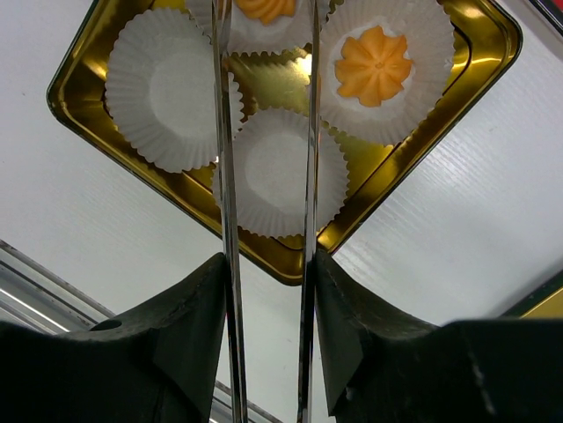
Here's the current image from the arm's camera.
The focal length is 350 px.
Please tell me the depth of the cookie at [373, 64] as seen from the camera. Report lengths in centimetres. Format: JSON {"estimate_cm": 19.3}
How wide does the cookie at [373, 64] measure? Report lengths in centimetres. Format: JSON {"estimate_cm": 3.9}
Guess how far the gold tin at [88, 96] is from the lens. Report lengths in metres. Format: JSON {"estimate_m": 0.191}
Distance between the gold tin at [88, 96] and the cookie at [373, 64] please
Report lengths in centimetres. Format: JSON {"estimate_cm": 16.0}
